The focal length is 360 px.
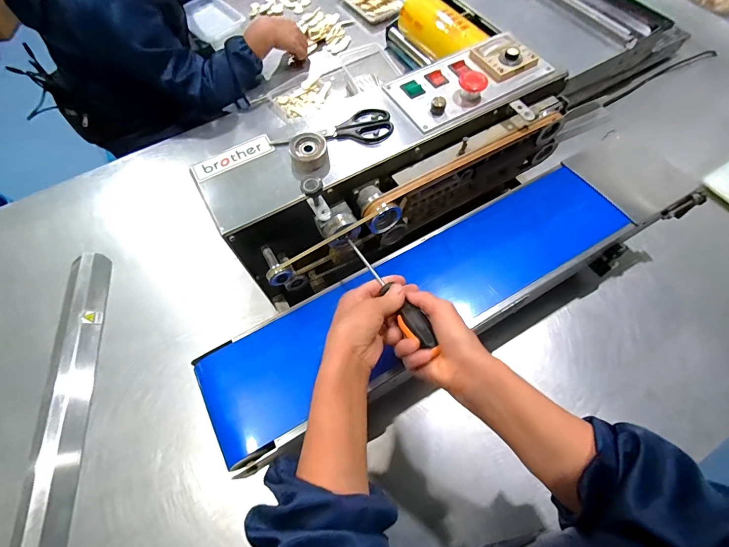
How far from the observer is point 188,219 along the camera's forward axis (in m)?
0.777

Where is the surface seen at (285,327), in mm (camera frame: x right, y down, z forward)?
(-106, 71, 476)

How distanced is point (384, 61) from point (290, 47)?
0.772 ft

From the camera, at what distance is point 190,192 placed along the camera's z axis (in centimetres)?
80.0

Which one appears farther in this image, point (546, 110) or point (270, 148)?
point (546, 110)

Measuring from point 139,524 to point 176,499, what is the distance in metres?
0.056

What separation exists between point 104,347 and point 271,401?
0.411m

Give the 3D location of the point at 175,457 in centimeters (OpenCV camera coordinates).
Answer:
(-29.6, 28.8, 55.7)

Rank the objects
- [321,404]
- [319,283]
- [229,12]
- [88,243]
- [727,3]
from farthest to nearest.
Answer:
[727,3] > [229,12] > [88,243] > [319,283] > [321,404]

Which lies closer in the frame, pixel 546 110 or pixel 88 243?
pixel 546 110

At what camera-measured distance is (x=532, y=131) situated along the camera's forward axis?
0.504 meters

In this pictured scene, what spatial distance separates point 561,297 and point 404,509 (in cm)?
46.9

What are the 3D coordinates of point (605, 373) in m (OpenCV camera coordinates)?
(0.398, 0.165, 0.589)

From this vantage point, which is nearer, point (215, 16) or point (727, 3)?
point (215, 16)

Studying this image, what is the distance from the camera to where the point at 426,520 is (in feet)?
1.655

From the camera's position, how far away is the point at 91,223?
763 mm

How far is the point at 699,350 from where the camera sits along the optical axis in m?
0.588

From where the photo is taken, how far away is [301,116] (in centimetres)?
86.8

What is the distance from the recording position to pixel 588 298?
0.643 m

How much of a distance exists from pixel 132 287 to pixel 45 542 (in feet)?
1.323

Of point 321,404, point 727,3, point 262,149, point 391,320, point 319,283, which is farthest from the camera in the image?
point 727,3

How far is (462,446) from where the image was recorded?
1.797 ft

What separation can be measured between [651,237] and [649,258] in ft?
0.175
